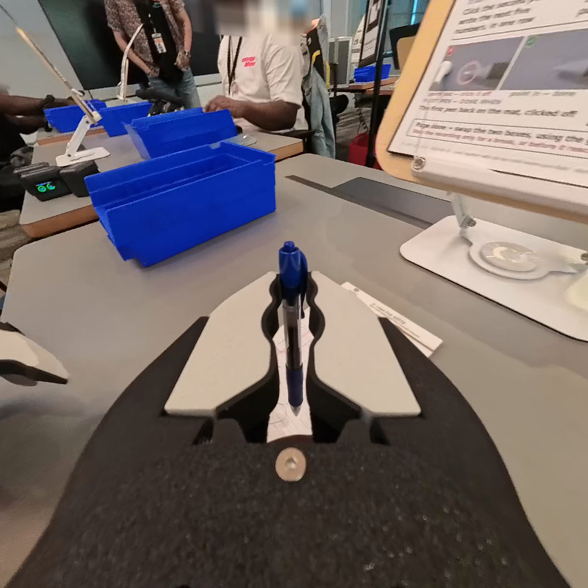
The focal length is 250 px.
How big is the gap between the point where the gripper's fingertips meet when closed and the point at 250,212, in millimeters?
361

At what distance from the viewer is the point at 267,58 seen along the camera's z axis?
0.944 meters

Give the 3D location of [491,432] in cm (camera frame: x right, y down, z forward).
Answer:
(15.1, 10.6, 18.8)

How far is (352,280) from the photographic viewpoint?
0.330 meters

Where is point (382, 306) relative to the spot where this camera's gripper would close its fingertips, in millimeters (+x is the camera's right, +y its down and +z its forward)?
(103, 24, 143)

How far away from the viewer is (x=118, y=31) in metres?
2.054

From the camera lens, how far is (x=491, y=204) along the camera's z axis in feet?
1.439

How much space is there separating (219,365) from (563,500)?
0.779ft

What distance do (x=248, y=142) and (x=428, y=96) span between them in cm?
58.4

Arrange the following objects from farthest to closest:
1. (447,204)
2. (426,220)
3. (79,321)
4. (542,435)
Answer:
(447,204) → (426,220) → (79,321) → (542,435)

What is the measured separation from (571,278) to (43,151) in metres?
1.792

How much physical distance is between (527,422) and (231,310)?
0.243m

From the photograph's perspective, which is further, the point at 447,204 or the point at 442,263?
the point at 447,204

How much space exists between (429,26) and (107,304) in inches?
19.43

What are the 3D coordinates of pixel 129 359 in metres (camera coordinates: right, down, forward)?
(-0.180, 0.071, 0.270)

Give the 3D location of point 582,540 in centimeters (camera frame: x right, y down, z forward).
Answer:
(16.8, 14.4, 14.4)

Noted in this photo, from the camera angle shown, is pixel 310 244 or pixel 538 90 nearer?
pixel 538 90

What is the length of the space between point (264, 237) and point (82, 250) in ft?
1.120

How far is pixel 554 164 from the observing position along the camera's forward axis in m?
0.190

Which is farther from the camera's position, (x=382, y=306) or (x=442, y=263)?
(x=442, y=263)

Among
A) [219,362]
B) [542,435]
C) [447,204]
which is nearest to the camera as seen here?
[219,362]

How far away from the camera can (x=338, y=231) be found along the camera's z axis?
0.423 m

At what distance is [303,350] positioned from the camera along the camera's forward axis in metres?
0.254

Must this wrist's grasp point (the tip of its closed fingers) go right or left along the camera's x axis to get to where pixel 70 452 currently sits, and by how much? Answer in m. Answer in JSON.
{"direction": "left", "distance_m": 0.185}

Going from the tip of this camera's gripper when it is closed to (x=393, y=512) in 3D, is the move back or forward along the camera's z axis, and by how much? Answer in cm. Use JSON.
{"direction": "back", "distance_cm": 10.0}

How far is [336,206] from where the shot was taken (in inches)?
19.29

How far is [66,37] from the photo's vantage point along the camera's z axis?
7.804ft
